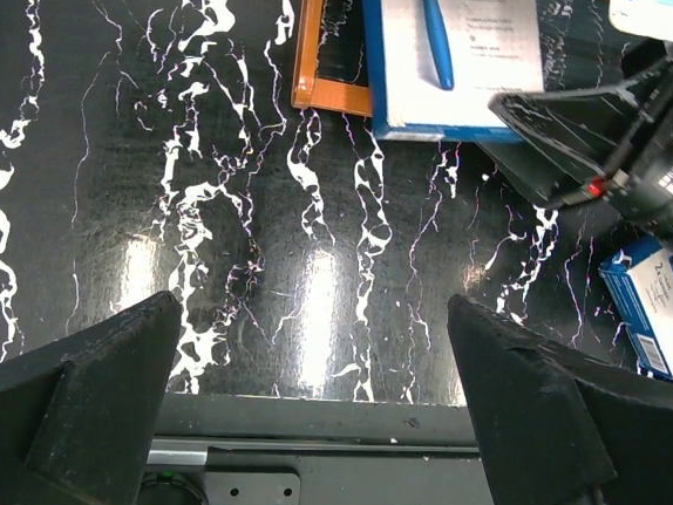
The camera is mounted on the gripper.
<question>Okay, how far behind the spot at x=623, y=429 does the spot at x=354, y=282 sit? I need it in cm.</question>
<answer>30 centimeters</answer>
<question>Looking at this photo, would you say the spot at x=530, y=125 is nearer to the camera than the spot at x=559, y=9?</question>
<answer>yes</answer>
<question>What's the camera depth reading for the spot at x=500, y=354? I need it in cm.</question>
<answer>11 centimeters</answer>
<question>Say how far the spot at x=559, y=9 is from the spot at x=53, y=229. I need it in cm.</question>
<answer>46 centimeters</answer>
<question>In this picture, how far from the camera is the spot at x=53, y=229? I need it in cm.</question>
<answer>32 centimeters</answer>
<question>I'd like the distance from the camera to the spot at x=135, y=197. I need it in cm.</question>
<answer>33 centimeters</answer>
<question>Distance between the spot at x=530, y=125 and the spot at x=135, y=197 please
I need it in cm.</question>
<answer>28 centimeters</answer>
